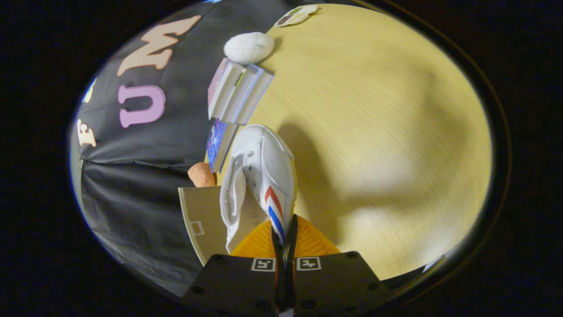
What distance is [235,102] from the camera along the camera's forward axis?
0.980 ft

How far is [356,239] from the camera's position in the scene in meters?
0.152

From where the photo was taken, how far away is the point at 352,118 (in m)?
0.157

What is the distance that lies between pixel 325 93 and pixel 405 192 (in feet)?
0.601

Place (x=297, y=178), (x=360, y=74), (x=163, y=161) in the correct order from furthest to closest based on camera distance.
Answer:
(x=163, y=161) → (x=297, y=178) → (x=360, y=74)

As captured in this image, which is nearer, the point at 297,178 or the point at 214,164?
the point at 297,178

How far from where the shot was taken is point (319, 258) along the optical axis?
6.5cm

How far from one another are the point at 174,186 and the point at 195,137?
39.4 centimetres

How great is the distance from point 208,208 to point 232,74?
355 millimetres

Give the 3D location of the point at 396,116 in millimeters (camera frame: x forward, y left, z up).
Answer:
(115, -123, 61)

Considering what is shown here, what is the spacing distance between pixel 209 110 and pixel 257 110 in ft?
0.437

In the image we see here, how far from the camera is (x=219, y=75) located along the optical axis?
0.312m

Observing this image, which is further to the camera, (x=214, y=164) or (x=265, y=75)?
(x=214, y=164)

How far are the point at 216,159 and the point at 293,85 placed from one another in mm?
371

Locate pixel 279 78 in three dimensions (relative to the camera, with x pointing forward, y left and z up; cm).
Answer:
(25.4, 1.3, 20.8)

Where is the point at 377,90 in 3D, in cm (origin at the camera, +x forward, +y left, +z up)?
(12.7, -11.2, 10.3)

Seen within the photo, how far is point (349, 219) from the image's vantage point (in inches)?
6.45

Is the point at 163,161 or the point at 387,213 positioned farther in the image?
the point at 163,161

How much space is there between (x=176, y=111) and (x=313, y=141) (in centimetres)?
77.5

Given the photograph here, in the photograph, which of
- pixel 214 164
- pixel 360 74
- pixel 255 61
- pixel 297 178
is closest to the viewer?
pixel 360 74

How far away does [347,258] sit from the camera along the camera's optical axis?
60mm

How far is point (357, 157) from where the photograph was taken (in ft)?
0.516

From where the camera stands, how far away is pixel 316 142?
0.659 feet
